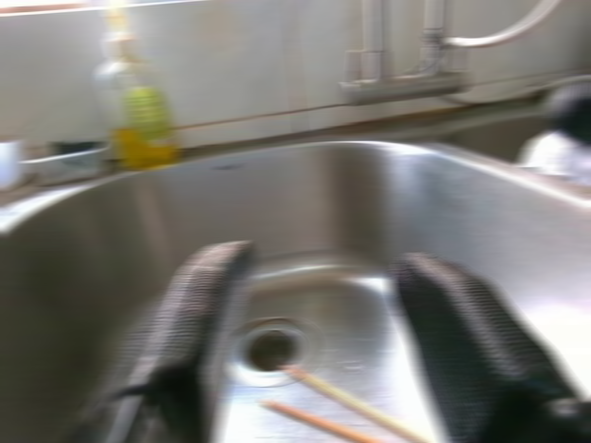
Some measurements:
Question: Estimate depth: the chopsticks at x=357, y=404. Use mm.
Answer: 358 millimeters

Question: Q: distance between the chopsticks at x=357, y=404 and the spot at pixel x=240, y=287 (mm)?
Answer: 320 millimeters

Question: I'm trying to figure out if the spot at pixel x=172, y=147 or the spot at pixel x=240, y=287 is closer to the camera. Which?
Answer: The spot at pixel x=240, y=287

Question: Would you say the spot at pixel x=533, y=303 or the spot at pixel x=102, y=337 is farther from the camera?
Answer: The spot at pixel x=102, y=337

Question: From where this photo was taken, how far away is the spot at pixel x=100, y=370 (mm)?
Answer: 388 millimeters

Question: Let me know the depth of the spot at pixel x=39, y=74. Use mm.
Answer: 449 millimeters

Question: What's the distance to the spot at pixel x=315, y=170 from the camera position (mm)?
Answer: 503 millimeters

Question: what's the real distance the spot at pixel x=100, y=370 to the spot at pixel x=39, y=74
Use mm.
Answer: 354 millimeters

